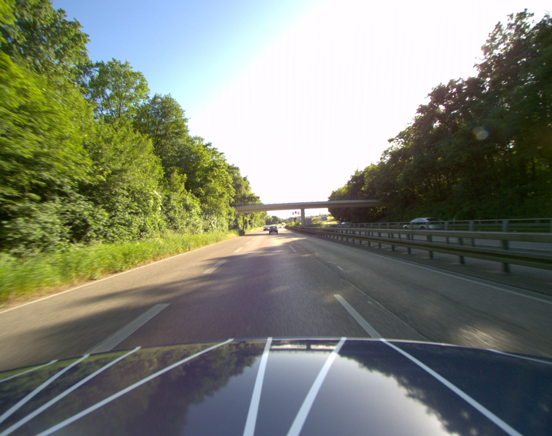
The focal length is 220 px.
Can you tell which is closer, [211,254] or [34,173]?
[34,173]

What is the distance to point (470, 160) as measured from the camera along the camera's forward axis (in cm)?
2373

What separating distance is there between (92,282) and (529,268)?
11515 mm

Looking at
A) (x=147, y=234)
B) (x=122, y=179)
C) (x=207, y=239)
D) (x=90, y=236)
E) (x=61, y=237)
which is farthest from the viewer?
(x=207, y=239)

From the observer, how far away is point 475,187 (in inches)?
982

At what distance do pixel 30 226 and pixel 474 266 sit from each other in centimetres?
1560

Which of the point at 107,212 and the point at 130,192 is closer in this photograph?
the point at 107,212

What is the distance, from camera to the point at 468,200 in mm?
26699

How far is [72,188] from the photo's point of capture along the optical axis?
10.1 m

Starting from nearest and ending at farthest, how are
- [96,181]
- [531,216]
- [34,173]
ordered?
1. [34,173]
2. [96,181]
3. [531,216]

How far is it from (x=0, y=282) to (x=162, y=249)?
6490 millimetres

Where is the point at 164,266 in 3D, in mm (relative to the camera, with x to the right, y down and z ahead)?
(-5003, 2182, 9601)

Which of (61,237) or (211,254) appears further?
(211,254)

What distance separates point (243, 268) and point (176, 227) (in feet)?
41.1

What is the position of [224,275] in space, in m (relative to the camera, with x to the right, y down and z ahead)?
(-1.82, 2.01, 7.54)

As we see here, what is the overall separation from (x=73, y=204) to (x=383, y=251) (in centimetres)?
1535

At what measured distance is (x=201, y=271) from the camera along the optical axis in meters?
8.20

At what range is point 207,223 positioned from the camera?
26.9 meters

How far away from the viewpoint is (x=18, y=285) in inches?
189

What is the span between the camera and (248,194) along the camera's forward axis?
57.7 m

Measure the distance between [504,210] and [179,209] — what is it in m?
31.8

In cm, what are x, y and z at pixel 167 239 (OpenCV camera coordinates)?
(-757, 148, 1495)

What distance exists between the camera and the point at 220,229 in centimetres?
3083
